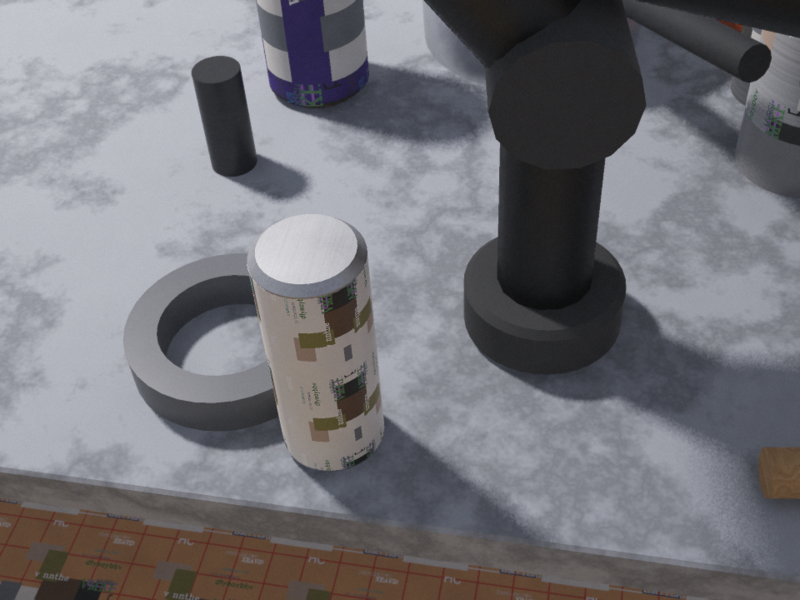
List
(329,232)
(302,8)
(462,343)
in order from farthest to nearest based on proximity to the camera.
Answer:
(302,8)
(462,343)
(329,232)

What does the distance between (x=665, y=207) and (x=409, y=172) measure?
168 mm

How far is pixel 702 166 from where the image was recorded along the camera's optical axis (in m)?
0.701

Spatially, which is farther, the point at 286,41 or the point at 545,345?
the point at 286,41

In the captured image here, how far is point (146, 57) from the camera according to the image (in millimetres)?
826

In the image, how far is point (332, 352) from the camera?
18.78 inches

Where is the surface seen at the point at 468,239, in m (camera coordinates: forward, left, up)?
(0.662, -0.043, 0.038)

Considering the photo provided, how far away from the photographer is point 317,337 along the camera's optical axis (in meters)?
0.468

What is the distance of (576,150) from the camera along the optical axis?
0.479m

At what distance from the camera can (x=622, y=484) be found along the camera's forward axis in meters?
0.531

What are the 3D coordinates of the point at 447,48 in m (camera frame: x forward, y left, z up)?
(0.781, -0.035, 0.184)

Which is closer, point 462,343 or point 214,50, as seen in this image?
point 462,343

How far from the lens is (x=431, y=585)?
3.965ft

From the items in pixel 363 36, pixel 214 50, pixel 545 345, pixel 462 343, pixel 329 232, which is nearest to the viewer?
pixel 329 232

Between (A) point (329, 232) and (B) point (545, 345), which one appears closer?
(A) point (329, 232)

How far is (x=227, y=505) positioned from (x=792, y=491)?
0.905ft

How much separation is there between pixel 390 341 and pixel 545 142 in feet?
0.574

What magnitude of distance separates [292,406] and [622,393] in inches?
7.15

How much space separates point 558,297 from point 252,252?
0.177 meters

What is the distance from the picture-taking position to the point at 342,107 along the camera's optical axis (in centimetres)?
76.7

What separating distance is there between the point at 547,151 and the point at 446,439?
0.540 ft

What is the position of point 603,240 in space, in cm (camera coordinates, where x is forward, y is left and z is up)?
(65.6, -12.5, 3.7)

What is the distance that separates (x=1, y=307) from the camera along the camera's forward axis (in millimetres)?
640
